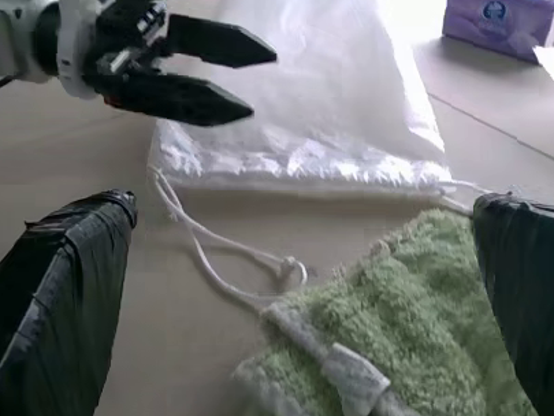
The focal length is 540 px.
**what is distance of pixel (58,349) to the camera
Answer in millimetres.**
66

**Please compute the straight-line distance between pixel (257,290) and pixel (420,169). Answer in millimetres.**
134

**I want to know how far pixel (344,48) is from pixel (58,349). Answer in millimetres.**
368

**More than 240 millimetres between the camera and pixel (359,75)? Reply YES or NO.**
YES

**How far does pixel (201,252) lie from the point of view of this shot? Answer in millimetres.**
286

